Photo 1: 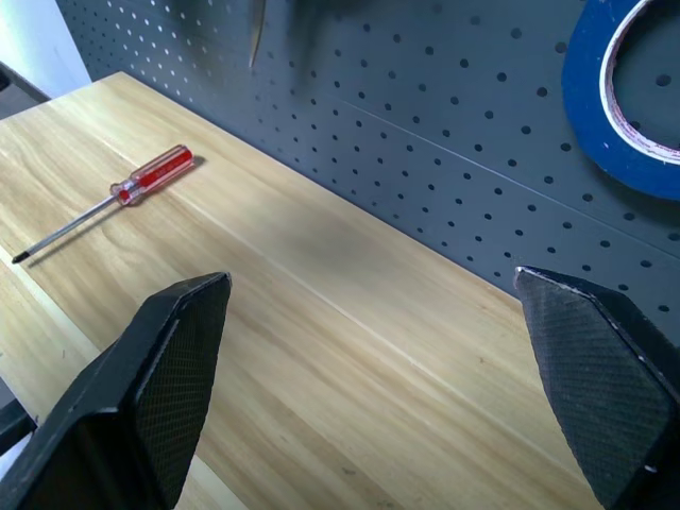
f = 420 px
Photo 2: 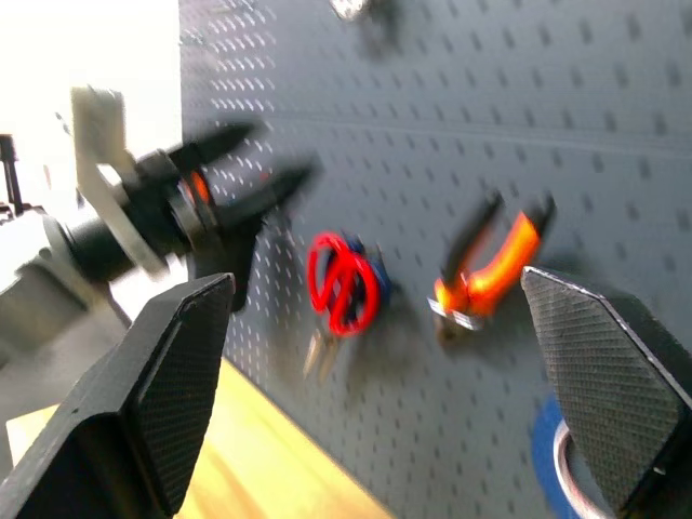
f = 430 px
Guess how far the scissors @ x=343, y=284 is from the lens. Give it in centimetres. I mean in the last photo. ~36.0 cm
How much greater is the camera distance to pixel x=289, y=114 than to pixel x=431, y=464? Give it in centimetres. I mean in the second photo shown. ~6.3 cm
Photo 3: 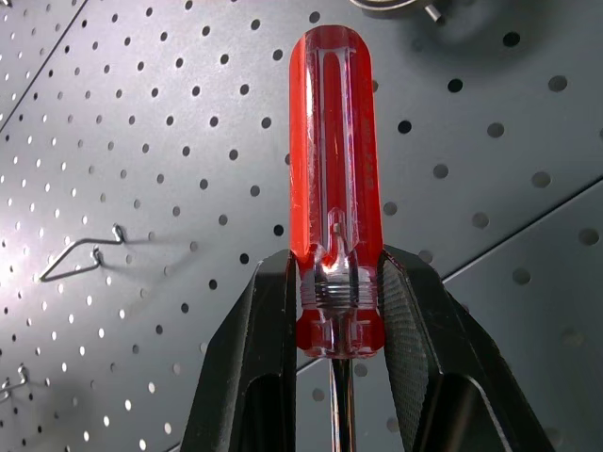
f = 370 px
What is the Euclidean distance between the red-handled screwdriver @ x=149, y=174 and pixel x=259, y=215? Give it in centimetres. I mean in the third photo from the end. ~12.0 cm
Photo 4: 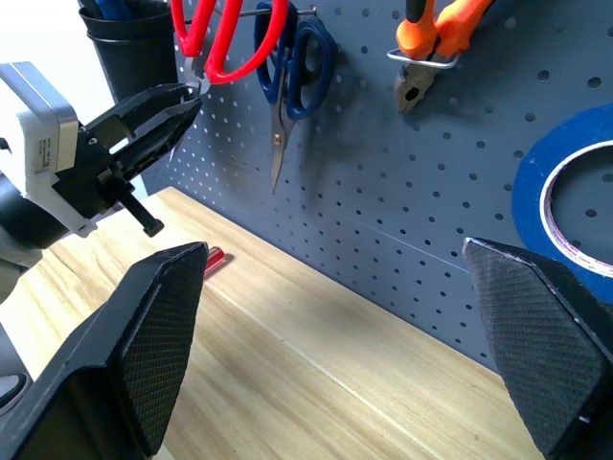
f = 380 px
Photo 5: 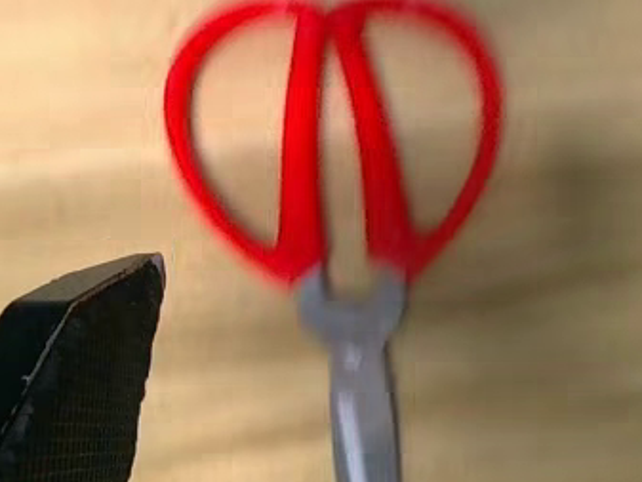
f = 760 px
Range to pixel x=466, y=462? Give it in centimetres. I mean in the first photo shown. ~26.2 cm
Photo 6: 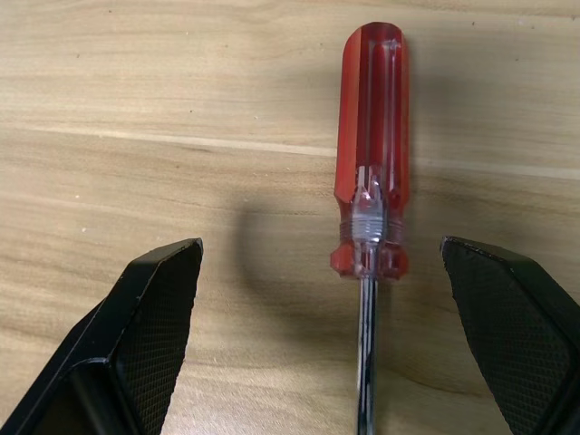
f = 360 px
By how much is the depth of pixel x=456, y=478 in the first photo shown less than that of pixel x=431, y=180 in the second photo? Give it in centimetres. 7.1 cm
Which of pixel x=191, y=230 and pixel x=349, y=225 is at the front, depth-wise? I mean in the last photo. pixel x=349, y=225
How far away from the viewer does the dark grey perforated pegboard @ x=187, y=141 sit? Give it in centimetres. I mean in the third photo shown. ~21.4 cm
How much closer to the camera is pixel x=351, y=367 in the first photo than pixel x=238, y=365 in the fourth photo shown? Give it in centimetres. 7.1 cm
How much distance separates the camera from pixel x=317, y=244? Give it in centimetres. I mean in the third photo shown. ~9.7 cm
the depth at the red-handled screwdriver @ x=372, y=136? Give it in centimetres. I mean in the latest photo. ~11.6 cm
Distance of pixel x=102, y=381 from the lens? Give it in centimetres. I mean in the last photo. ~5.8 cm
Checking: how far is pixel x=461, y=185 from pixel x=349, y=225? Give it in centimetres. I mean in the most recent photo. ~4.8 cm
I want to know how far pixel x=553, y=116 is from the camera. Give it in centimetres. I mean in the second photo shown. ~25.3 cm
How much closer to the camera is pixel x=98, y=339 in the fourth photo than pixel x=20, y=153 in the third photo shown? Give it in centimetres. 23.8 cm
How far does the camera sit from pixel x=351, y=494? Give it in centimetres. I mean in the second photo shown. ~45.8 cm
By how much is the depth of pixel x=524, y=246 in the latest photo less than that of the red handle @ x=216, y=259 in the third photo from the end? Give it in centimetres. 36.3 cm
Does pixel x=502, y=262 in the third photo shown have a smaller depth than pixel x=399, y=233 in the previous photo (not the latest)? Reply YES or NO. YES
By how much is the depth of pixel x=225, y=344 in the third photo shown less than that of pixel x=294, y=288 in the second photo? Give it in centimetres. 43.8 cm
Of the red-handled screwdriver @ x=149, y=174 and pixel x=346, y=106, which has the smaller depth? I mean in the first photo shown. pixel x=346, y=106
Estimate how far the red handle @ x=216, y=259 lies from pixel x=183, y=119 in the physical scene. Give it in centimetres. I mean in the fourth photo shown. ~25.1 cm
